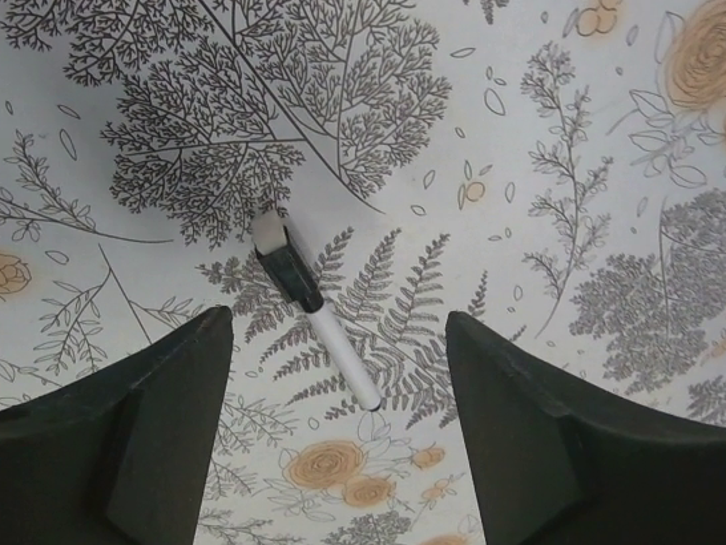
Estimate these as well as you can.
**Quick check: how far is the surface at [575, 55] from the surface at [418, 0]? Round it.**
6 cm

**If you stretched a string from the surface at [182, 92] straight to the surface at [487, 235], how long would it be? Round it.**
12 cm

**Of the surface at [487, 235] and the surface at [182, 92], which is a longer way from the camera?**
the surface at [487, 235]

**Can you tell how far the surface at [396, 293] is from the camera? Round it.**
21 cm

**How far do you reckon the surface at [396, 293] is from the surface at [710, 21]? Round it.**
14 cm

**What depth does the camera see the surface at [710, 21] at? Round it.**
17 cm

**Please tell me the depth of the surface at [201, 85] as seen from the camera. Round it.**
14 cm

